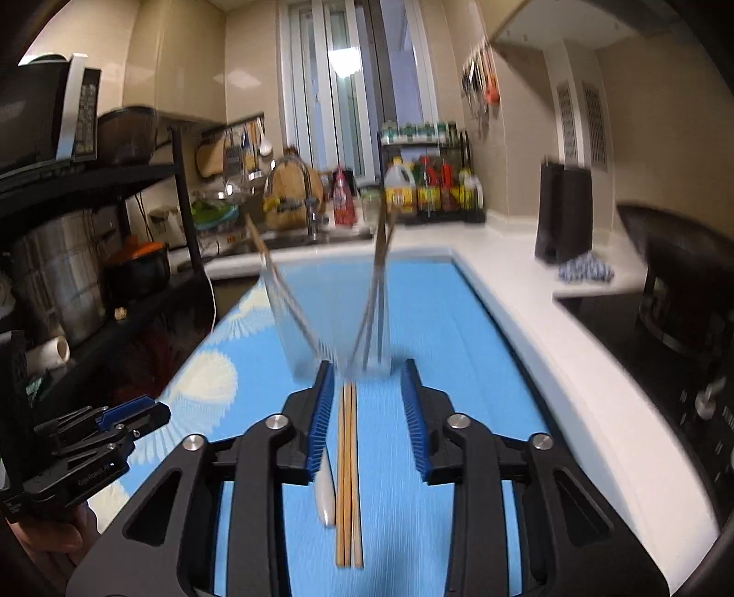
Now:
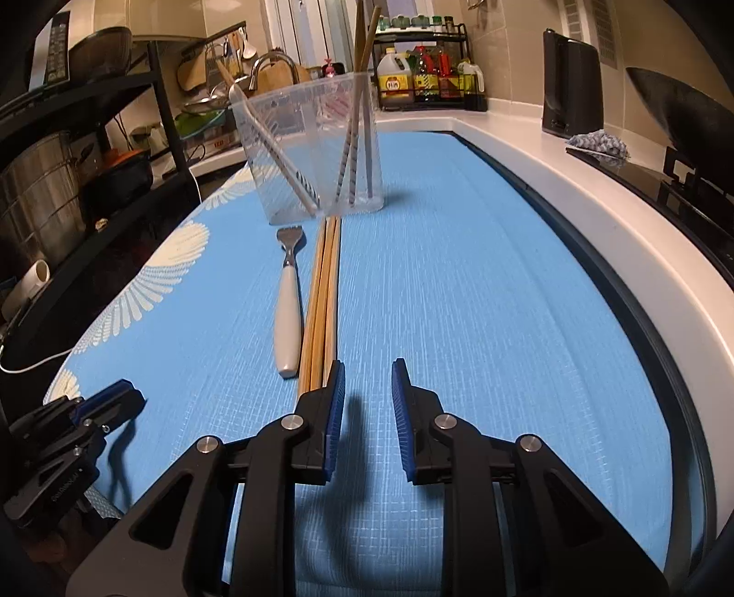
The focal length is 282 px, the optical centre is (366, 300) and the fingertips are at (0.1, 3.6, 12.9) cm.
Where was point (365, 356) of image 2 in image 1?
[379, 516]
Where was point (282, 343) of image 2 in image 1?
[322, 502]
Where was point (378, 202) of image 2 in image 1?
[386, 367]
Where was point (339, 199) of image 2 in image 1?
[354, 362]
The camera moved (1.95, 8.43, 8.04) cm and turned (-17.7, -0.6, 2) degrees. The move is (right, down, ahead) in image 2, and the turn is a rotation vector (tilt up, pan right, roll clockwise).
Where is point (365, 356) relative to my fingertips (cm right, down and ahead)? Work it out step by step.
In image 1: (379, 516)
Lens distortion: too large to triangulate
Depth ≈ 15.7 cm
Right of the camera = (x − centre x) × depth / focal length = (365 − 366) × 15.7 / 282 = -0.1 cm
Down from the camera = (y − centre y) × depth / focal length = (356 − 300) × 15.7 / 282 = 3.1 cm
From the fingertips = (right, down, depth) − fingertips = (-0.1, 3.1, 15.7) − (0.1, 3.6, 12.9) = (-0.2, -0.5, 2.8) cm
Between the fingers? no
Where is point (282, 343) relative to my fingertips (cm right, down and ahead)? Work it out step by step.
In image 1: (322, 502)
Lens distortion: too large to triangulate
Depth ≈ 16.1 cm
Right of the camera ≈ -5.0 cm
Down from the camera ≈ 2.6 cm
From the fingertips = (right, down, depth) − fingertips = (-5.0, 2.6, 16.1) − (0.1, 3.6, 12.9) = (-5.1, -1.0, 3.2) cm
Between the fingers? no
